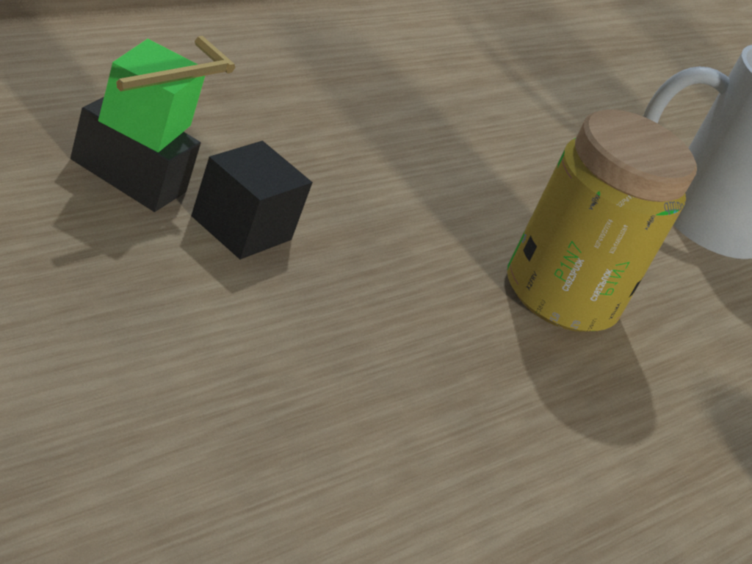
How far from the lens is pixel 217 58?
683 millimetres

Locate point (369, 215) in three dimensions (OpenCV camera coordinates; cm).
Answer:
(-0.4, -3.7, 74.9)

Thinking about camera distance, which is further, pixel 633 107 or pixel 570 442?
pixel 633 107

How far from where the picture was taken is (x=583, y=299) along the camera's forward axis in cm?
70.7

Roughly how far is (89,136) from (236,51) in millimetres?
179

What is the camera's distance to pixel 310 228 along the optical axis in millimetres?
722

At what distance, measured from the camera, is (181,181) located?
2.284ft

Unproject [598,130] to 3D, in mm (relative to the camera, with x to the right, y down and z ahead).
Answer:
(112, -76, 683)

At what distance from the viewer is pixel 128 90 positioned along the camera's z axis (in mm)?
660

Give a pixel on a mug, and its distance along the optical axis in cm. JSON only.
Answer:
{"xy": [718, 159], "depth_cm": 81.7}

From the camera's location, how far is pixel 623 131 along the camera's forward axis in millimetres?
691

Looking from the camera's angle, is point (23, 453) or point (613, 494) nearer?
point (23, 453)

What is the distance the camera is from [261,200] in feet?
2.16

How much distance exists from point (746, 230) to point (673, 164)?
17.1 centimetres

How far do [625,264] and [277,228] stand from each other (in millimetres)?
178

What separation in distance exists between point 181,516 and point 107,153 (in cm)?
22.2

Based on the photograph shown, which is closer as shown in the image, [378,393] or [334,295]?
[378,393]

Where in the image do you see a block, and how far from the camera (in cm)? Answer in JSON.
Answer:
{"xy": [134, 160], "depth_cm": 67.9}

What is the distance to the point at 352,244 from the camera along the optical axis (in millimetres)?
723
